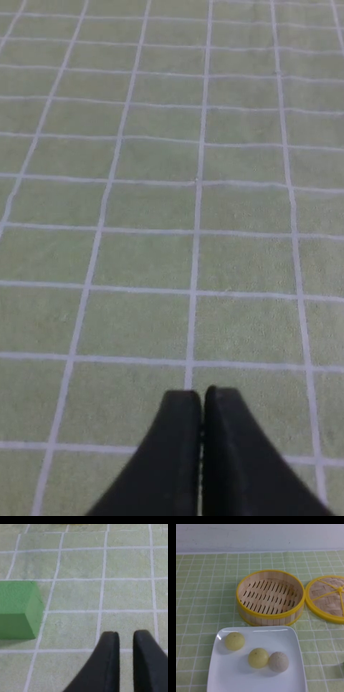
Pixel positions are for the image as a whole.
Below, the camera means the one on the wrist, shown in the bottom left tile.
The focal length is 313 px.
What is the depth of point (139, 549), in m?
0.322
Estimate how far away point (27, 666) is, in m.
0.237
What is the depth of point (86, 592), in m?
0.286
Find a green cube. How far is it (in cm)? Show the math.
Position in the image: (12, 609)
Edge pixels: (12, 639), (13, 580)
Size in pixels = √((13 − 12)² + (639 − 580)²) = 59 px
Real size ≈ 4.7 cm
Distance = focal length × real size ÷ size in pixels = 313 × 4.7 ÷ 59 = 24.9 cm
